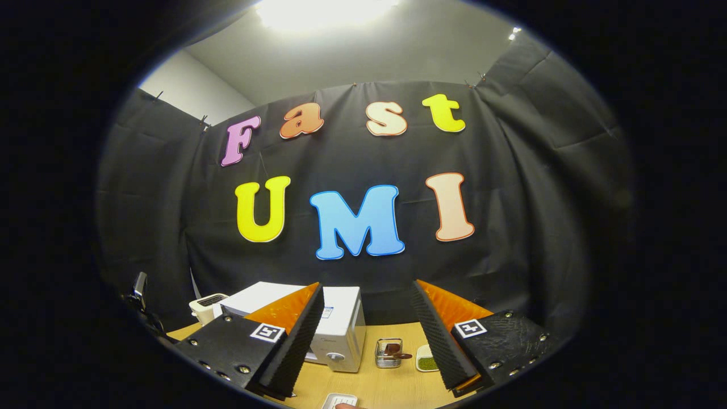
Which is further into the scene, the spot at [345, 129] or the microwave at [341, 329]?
The spot at [345, 129] is deeper.
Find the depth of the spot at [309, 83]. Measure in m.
Estimated at 1.547 metres.
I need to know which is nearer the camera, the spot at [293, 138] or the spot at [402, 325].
Should be the spot at [402, 325].
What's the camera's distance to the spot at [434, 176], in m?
Depth: 0.695 metres.
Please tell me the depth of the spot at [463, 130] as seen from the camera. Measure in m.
0.699 metres from the camera.
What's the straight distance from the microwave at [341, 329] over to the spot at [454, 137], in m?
approx 0.906 metres
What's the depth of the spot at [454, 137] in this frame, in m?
Its depth is about 0.706 metres.
